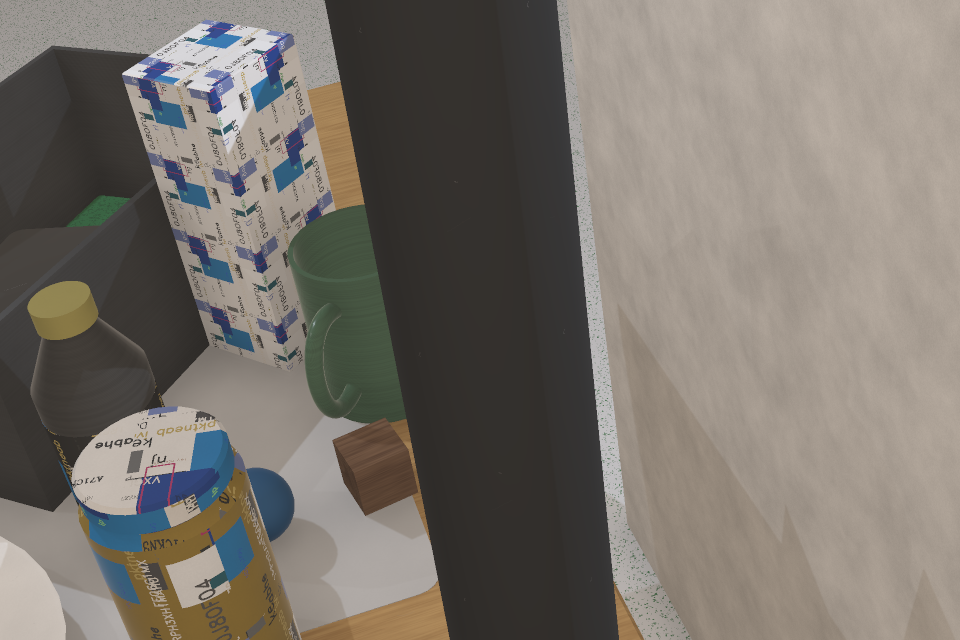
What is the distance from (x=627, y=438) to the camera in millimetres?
1445

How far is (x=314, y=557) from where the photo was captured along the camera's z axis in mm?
727

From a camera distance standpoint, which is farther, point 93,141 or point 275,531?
point 93,141

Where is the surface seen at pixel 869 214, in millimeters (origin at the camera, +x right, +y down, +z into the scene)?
(206, -56, 749)

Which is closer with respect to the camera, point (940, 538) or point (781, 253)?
point (940, 538)

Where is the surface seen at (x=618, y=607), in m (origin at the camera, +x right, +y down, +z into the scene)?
(0.066, 0.136, 0.671)

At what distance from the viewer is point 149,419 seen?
0.611 meters

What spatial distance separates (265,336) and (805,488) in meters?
0.386

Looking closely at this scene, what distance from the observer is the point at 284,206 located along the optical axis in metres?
0.815

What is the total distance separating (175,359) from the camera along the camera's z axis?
0.862m

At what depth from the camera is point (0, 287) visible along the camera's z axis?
88.7 cm

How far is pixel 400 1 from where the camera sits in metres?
0.238

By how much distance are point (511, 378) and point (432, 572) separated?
1.443ft

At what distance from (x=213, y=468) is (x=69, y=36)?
2.521 m

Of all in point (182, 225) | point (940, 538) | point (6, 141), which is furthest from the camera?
point (6, 141)

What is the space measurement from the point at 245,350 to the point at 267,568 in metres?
0.267

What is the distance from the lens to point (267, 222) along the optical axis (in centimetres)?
80.6
